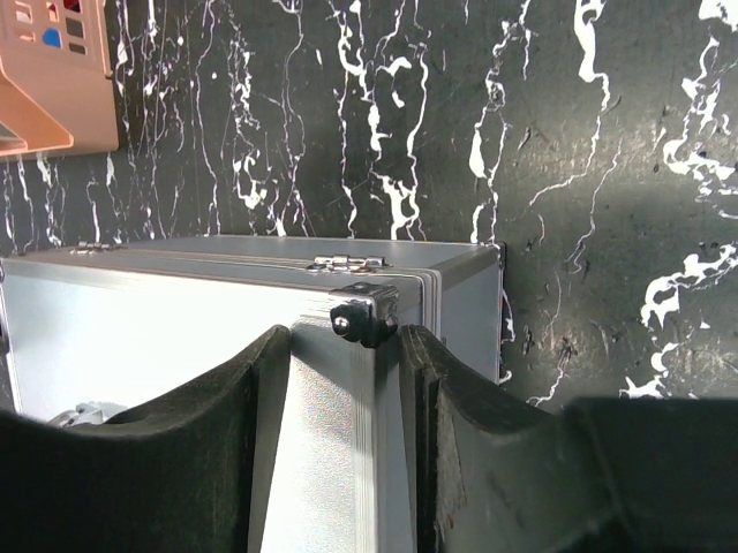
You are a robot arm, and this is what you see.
Between the surface at column 318, row 65 and the surface at column 25, row 73, what's the distance?
[A] 5.3 centimeters [B] 2.5 centimeters [C] 24.9 centimeters [D] 11.5 centimeters

C

How far is the surface at column 331, row 186 from where the picture was taken?
[A] 15.4 centimeters [B] 32.1 centimeters

B

What's the range from the camera to the surface at column 25, row 73?
[A] 36.3 centimeters [B] 24.4 centimeters

A

closer one? the surface at column 318, row 65 / the surface at column 217, row 203
[A] the surface at column 318, row 65 [B] the surface at column 217, row 203

A

Estimate the distance from the camera to the surface at column 475, row 224.
[A] 27.5 centimeters [B] 13.7 centimeters [C] 55.0 centimeters

A

distance from camera to the surface at column 143, row 366?
[A] 19.7 centimeters [B] 9.2 centimeters [C] 42.3 centimeters

A

What depth would a depth sensor at the camera report for the surface at column 680, row 72?
[A] 36.2 centimeters [B] 104.2 centimeters [C] 61.5 centimeters [D] 21.4 centimeters

D

